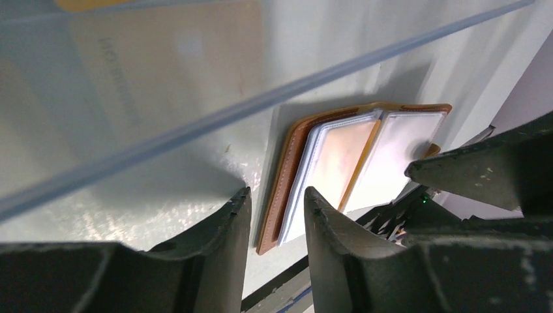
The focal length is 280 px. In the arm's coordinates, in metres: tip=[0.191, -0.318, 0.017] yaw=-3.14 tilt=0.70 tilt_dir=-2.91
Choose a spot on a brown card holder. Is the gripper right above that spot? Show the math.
Brown card holder: pixel (296, 137)
Spot straight below the gripper: (263, 181)
Gap right in the picture ≈ 0.018 m
Gap up in the picture ≈ 0.026 m
Picture right, in the arm's axes = (cos(yaw), sin(yaw)) = (cos(-3.14), sin(-3.14)) = (-1.000, -0.002)
Picture up, in the arm's axes = (-sin(yaw), cos(yaw)) = (0.002, -1.000)
Move = gap right × picture right + gap up × picture up = 0.018 × (-1.000, -0.002) + 0.026 × (0.002, -1.000) = (-0.018, -0.026) m
New position = tip + move = (0.191, -0.318) + (-0.018, -0.026) = (0.173, -0.344) m
Distance to move = √((-0.018)² + (-0.026)²) = 0.032 m
Lined up (within 0.02 m)? 0.032 ≥ 0.02, so no
